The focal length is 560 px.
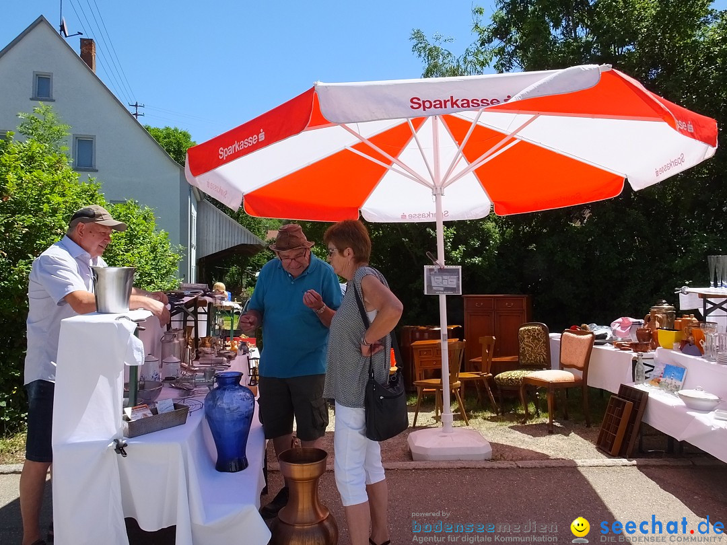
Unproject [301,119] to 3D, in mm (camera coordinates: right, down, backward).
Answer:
(-341, -848, -3113)

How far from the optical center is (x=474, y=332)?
8.21 m

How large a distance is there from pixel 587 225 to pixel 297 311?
760 cm

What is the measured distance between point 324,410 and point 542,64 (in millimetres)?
8623

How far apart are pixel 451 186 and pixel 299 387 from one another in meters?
3.20

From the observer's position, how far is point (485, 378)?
21.1 ft

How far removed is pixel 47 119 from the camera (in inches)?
532

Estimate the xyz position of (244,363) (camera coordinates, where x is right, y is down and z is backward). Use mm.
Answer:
(-1034, 789, -4863)

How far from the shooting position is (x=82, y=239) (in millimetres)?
2969

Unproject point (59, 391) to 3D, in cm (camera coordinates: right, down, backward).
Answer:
(-127, 50, -235)

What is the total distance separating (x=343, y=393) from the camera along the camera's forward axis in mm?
2725

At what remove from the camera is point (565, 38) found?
10.7m

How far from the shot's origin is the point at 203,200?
78.7 ft

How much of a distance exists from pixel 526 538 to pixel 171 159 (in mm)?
18899

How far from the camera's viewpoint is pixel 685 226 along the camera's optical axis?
9359 mm

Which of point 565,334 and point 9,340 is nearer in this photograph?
point 9,340

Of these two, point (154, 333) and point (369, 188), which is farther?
point (369, 188)

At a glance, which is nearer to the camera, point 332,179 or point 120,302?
point 120,302

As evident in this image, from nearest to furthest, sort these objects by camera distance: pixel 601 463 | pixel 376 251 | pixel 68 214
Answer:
pixel 601 463 < pixel 68 214 < pixel 376 251

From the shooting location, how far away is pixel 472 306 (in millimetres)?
8203

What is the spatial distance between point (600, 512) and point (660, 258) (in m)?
7.24

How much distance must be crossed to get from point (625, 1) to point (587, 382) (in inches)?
298

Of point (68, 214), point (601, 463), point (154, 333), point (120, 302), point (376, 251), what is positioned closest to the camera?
point (120, 302)
